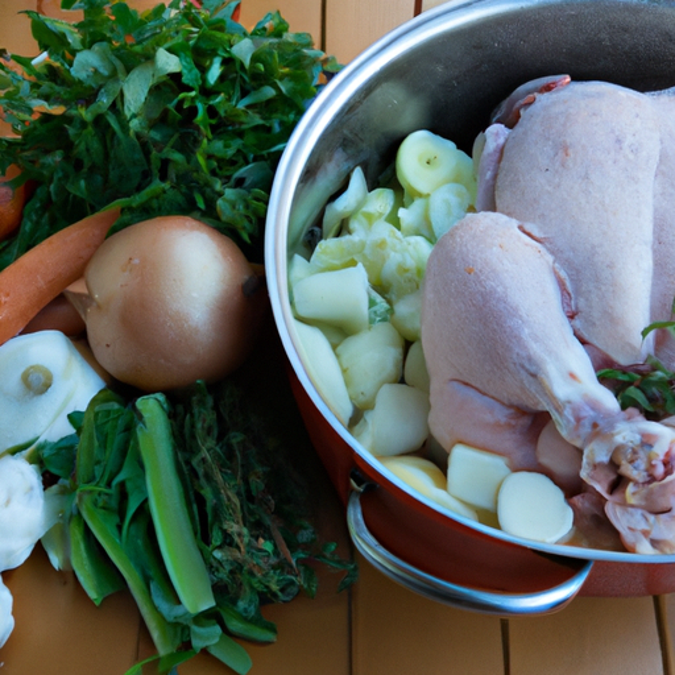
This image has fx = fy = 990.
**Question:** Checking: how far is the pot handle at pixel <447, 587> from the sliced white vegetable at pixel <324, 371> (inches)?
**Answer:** 4.7 in

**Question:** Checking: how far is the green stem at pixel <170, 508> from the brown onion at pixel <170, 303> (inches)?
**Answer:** 3.9 in

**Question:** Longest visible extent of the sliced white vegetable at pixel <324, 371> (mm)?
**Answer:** 52 mm

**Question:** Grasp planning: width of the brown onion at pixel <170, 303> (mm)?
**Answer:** 86 mm

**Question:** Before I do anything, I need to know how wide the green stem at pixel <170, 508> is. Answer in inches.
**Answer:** 0.7 in

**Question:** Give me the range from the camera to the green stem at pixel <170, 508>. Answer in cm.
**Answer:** 47.1 cm

